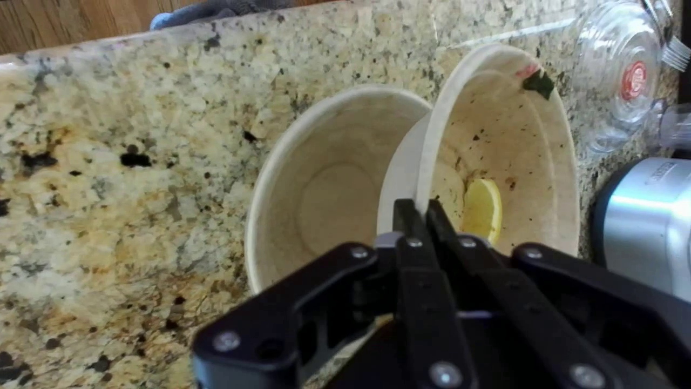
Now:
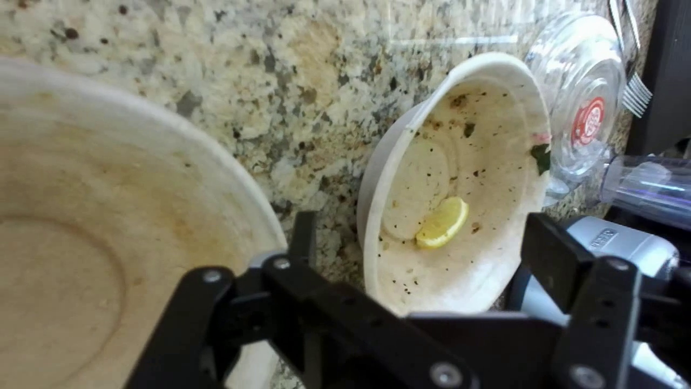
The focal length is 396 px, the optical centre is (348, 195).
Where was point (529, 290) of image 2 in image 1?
[608, 217]
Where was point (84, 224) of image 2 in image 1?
[368, 166]
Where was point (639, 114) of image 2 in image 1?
[682, 69]
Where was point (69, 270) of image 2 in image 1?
[365, 188]
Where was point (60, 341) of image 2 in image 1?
[360, 227]
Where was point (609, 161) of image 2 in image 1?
[662, 111]
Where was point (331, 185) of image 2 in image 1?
hidden
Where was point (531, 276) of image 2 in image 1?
[608, 206]
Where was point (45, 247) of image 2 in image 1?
[359, 176]
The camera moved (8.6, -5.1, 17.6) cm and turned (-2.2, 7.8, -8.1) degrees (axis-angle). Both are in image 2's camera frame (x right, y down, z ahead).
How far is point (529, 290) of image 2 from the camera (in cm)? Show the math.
In image 1: (608, 217)
Lens distortion: small
Without the rotation = (608, 217) rotated by (2.2, -7.8, 8.1) degrees = (532, 231)
Shift in y = 231 - 290 = -59 px
Pixels from centre = 231 - 195 = 36 px
Depth = (focal length * move down - pixels from centre * move ahead) / shift = (396 * (-5.1) - 36 * 17.6) / (-59) = (-2019.6 - 633.6) / (-59) = -2653.2 / (-59) = 45.0 cm
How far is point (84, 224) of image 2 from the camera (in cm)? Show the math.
In image 1: (368, 166)
Lens distortion: small
Without the rotation = (368, 166) rotated by (2.2, -7.8, 8.1) degrees = (319, 150)
Shift in x = 319 - 84 = 235 px
Pixels from centre = 319 - 348 = -29 px
Depth = (focal length * move right - pixels from centre * move ahead) / shift = (396 * 8.6 - (-29) * 17.6) / 235 = (3405.6 - (-510.4)) / 235 = 3916 / 235 = 16.7 cm
